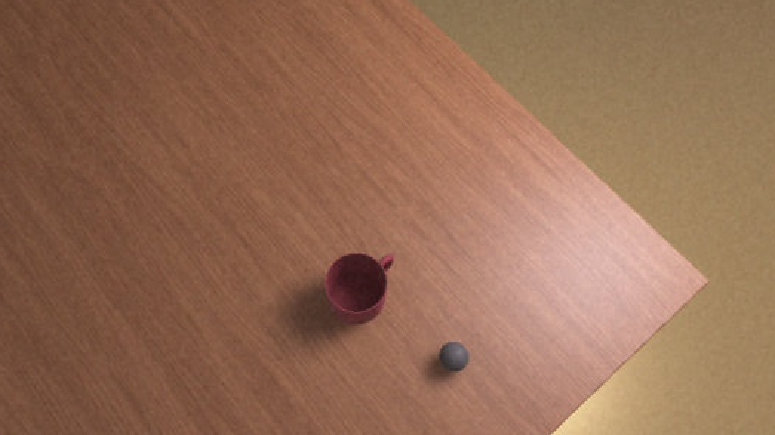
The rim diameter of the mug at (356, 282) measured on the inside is 8.5 centimeters.
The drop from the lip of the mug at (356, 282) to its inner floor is 7.5 centimeters.
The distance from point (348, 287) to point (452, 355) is 18.7 centimeters.
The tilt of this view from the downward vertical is 22°.
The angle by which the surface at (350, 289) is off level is 0°.
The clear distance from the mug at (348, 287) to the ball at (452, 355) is 10.3 centimeters.
